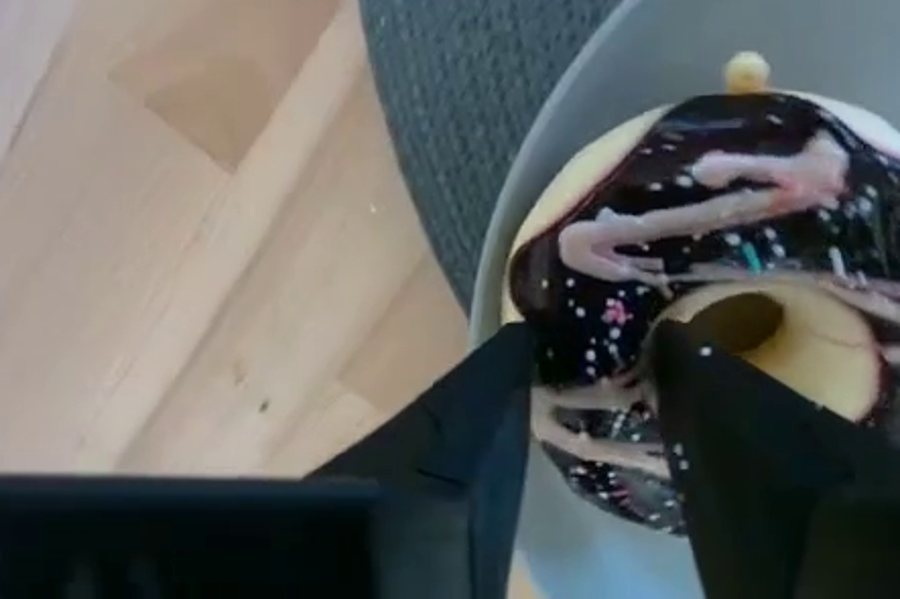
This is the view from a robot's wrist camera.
Along the camera's viewing axis, the chocolate donut located at <590, 346> is 11 centimetres out.
